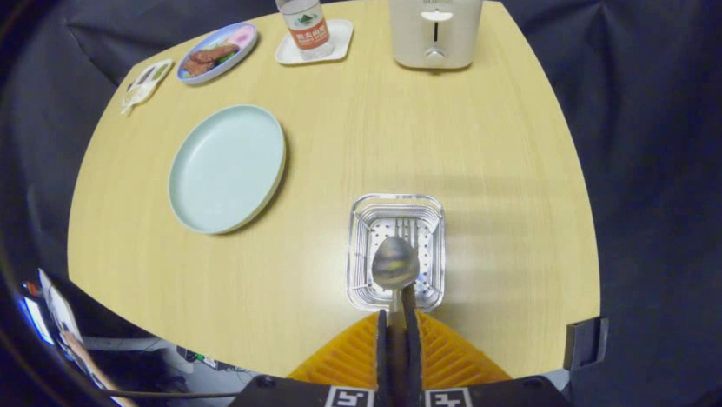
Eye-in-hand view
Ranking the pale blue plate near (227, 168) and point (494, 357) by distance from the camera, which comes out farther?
pale blue plate near (227, 168)
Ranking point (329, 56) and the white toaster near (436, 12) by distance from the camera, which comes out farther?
point (329, 56)
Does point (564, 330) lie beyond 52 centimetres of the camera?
No.
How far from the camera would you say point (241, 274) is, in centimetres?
33.9
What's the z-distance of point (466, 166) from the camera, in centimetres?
33.6
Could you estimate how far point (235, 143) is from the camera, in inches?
15.7
